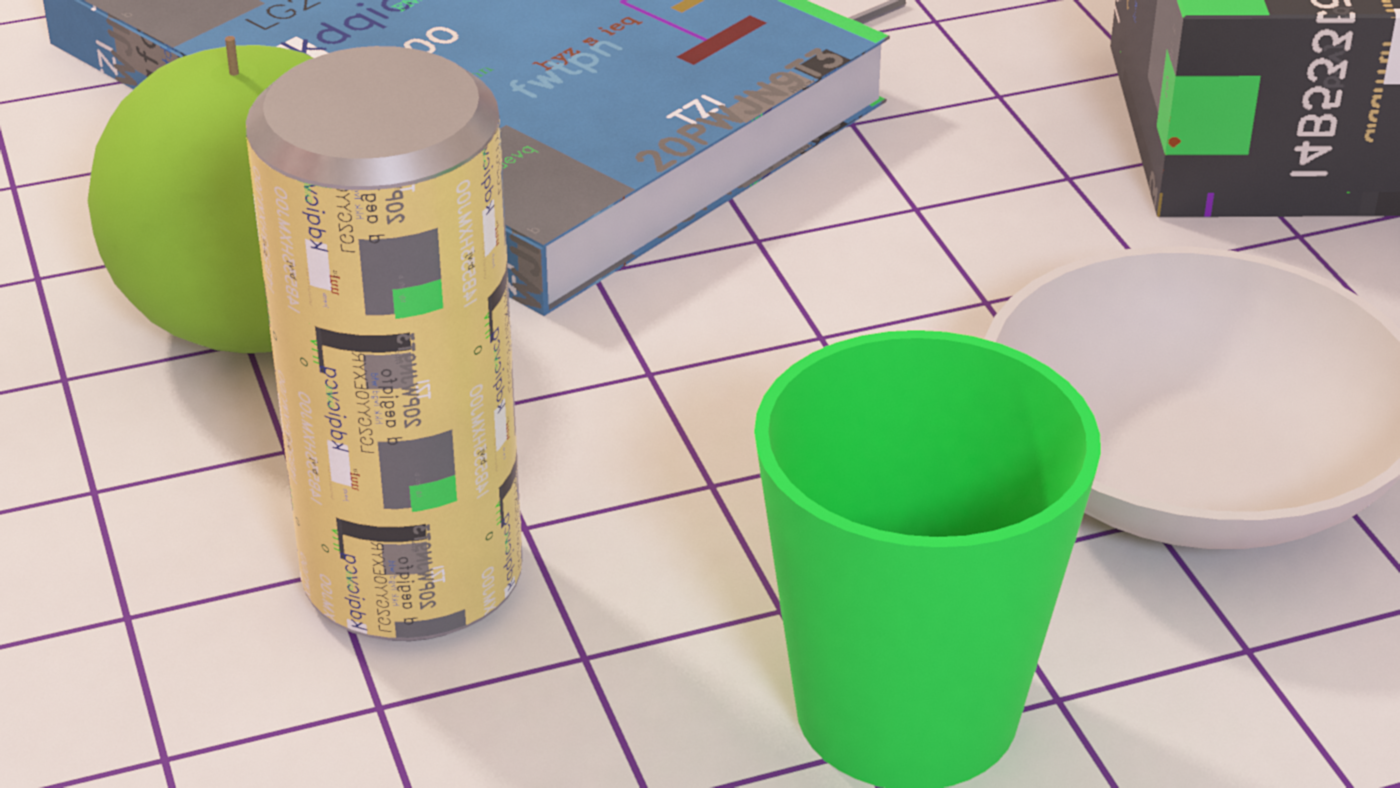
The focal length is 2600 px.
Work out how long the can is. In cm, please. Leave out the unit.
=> 13.9
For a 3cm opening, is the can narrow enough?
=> no
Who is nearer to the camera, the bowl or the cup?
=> cup
